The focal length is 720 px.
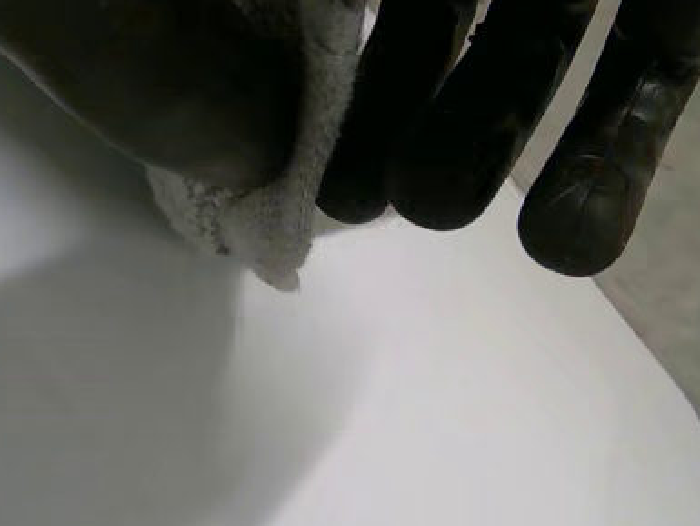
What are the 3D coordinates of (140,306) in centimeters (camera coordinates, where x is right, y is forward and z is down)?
(-6.2, 21.1, 1.3)

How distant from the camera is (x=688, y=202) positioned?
623mm

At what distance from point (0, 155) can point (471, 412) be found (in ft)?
0.721

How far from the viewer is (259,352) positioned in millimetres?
240

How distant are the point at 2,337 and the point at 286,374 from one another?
0.320 feet

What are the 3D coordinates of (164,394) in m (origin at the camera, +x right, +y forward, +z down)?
(-0.052, 0.198, 0.037)

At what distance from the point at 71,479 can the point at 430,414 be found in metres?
0.165

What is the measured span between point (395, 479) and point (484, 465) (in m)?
0.067

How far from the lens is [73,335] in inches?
7.38

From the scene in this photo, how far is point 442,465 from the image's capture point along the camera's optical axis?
279 millimetres

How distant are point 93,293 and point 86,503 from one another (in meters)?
0.061

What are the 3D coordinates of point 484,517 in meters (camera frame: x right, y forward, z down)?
(0.053, 0.278, 0.100)

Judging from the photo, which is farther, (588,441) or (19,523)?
(588,441)

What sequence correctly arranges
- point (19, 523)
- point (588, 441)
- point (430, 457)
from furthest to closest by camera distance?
point (588, 441) > point (430, 457) > point (19, 523)

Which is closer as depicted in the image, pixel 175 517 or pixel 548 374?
pixel 175 517

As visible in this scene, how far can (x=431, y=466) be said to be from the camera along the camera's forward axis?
27.3cm

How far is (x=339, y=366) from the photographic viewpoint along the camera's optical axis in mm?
269

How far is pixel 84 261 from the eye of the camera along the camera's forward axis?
205mm

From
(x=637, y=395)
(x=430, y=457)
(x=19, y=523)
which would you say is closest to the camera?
(x=19, y=523)

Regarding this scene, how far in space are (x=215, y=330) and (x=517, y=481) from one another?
6.50 inches

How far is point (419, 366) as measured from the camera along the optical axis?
31.4 cm

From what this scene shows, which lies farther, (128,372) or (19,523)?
(128,372)

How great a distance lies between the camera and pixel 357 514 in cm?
22.6
